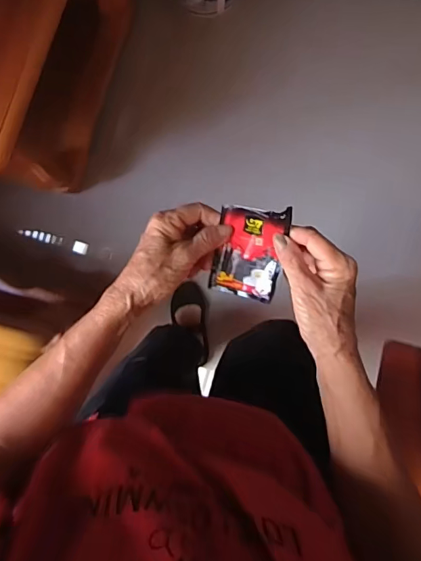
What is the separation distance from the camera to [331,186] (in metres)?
1.737

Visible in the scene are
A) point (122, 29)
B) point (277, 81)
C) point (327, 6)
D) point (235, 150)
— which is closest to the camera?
point (122, 29)

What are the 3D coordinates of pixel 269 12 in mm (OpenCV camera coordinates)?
(215, -968, 1377)

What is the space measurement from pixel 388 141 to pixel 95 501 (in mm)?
1594

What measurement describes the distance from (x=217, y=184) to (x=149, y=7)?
823mm

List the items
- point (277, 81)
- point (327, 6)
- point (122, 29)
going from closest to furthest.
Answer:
point (122, 29) < point (327, 6) < point (277, 81)

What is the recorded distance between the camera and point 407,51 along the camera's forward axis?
134.0cm

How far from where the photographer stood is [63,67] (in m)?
1.092

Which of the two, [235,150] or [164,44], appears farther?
[235,150]

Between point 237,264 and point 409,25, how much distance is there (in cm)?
133.5

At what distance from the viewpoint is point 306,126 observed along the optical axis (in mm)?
1642

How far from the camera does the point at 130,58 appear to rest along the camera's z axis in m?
1.139

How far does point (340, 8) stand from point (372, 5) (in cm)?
10.4

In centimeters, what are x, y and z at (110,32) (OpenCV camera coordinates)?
(-27.8, -69.5, 107.4)

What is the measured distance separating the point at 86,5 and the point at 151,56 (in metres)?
0.238

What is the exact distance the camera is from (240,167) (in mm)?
1754

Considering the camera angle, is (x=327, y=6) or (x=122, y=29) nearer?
(x=122, y=29)

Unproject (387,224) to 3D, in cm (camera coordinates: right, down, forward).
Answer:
(67.3, -24.3, 166.7)

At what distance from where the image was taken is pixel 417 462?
745 millimetres

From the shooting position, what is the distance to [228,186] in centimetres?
178.8

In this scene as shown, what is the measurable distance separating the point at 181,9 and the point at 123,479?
1165 millimetres

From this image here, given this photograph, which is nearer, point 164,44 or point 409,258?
point 164,44

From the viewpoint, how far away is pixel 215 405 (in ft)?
1.698
